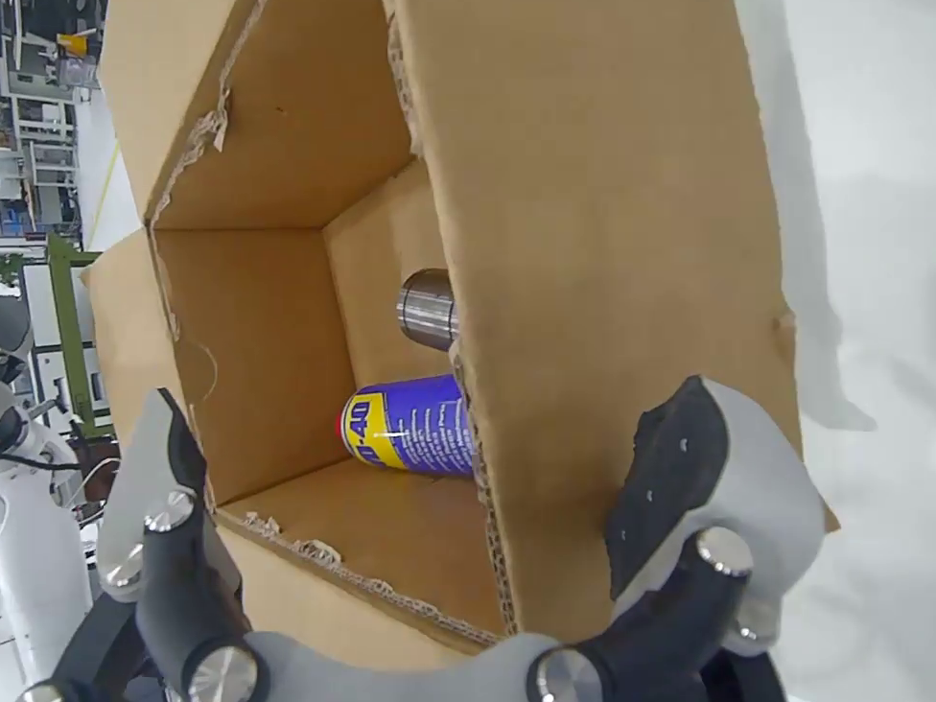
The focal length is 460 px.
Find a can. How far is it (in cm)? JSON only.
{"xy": [406, 426], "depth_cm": 28.7}
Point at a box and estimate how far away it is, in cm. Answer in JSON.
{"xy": [503, 84], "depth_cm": 10.9}
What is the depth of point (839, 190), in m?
0.17
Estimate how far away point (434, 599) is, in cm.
17.1
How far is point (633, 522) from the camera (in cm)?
8.9
